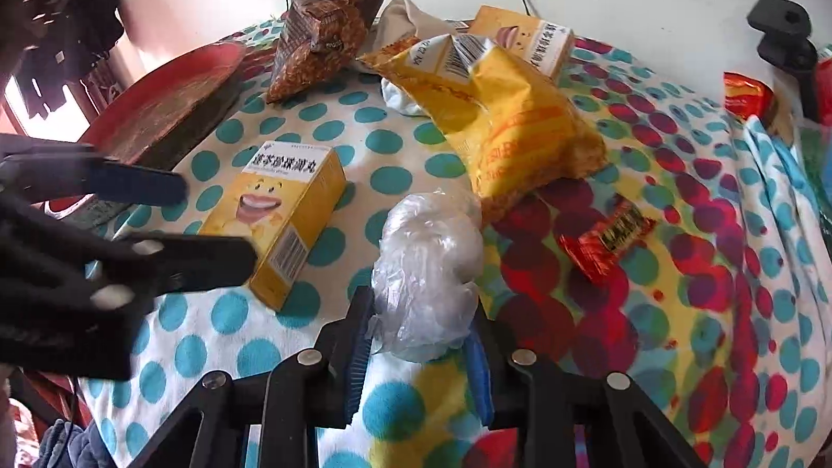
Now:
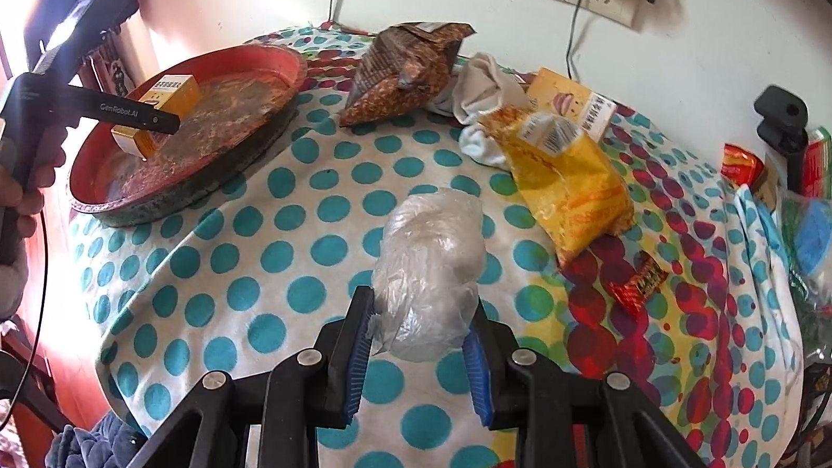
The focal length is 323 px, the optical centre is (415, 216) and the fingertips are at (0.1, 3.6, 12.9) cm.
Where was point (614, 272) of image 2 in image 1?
[574, 223]
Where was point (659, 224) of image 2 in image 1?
[645, 163]
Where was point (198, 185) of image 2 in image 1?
[132, 179]
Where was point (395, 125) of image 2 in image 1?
[326, 93]
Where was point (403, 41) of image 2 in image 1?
[304, 2]
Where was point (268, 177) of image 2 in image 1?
[191, 162]
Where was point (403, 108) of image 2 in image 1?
[325, 72]
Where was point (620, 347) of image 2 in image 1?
[580, 328]
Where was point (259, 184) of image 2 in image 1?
[184, 170]
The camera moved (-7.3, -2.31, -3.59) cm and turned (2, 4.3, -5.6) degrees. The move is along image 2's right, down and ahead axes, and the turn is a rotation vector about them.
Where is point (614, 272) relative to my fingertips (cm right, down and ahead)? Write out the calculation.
Match in image 1: (574, 223)
Lens distortion: too large to triangulate
Depth by eye: about 20.5 cm
Right of the camera: about 14.8 cm
Down from the camera: about 4.1 cm
Offset = (right, down, depth) - fingertips = (14.8, 4.1, 20.5) - (0.1, 3.6, 12.9) = (14.7, 0.5, 7.6) cm
Between the fingers? no
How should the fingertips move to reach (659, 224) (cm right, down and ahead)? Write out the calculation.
Match in image 1: (645, 163)
Lens distortion: too large to triangulate
Depth by eye: about 23.7 cm
Right of the camera: about 22.7 cm
Down from the camera: about 0.7 cm
Offset = (right, down, depth) - fingertips = (22.7, 0.7, 23.7) - (0.1, 3.6, 12.9) = (22.6, -2.9, 10.8) cm
Between the fingers? no
